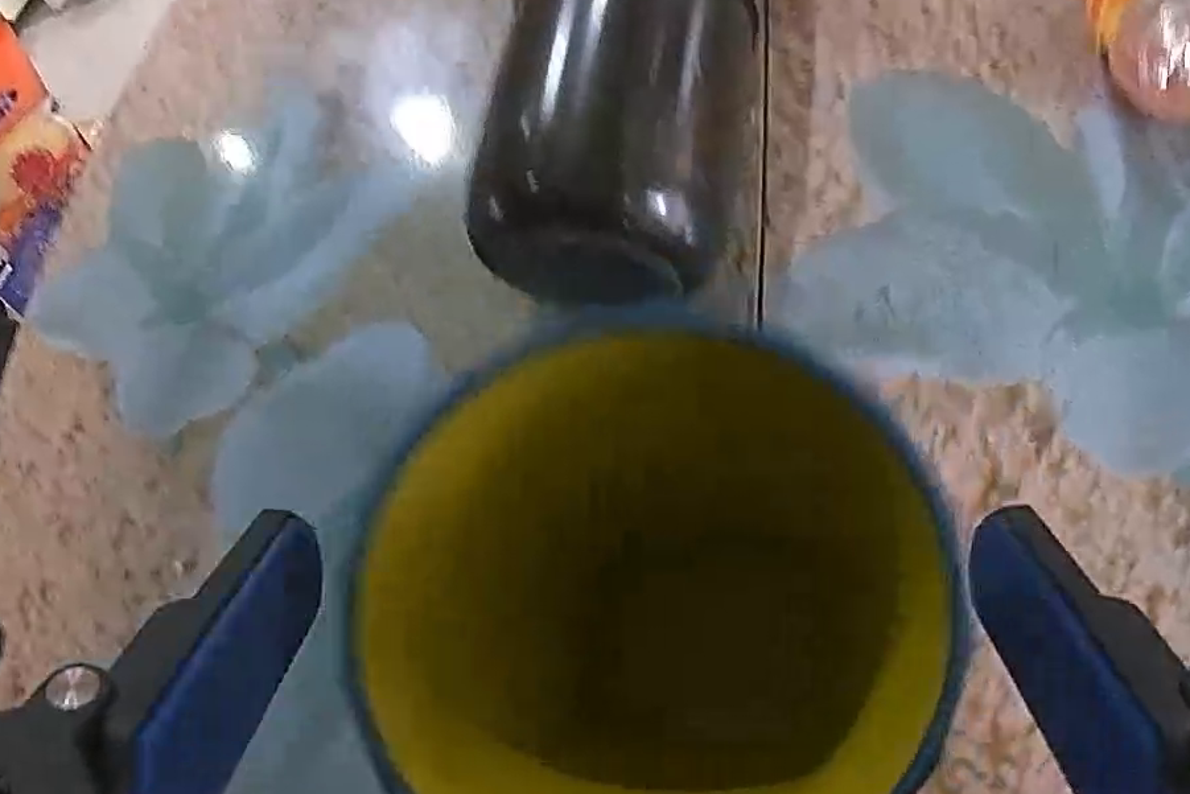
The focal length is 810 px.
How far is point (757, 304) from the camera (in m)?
0.23
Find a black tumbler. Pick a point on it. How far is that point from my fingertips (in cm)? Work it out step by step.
Where the fingertips would meet: at (657, 509), depth ~ 12.9 cm
Black tumbler: at (617, 130), depth ~ 19.2 cm
Forward = object depth - fingertip depth = 19.2 - 12.9 = 6.3 cm
Right of the fingertips ~ -0.9 cm
Down from the fingertips ~ -7.4 cm
Total distance = sqrt(forward**2 + right**2 + down**2) = sqrt(6.3**2 + (-0.9)**2 + (-7.4)**2) = 9.8 cm
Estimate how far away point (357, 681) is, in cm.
8.9
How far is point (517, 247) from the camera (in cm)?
19.6
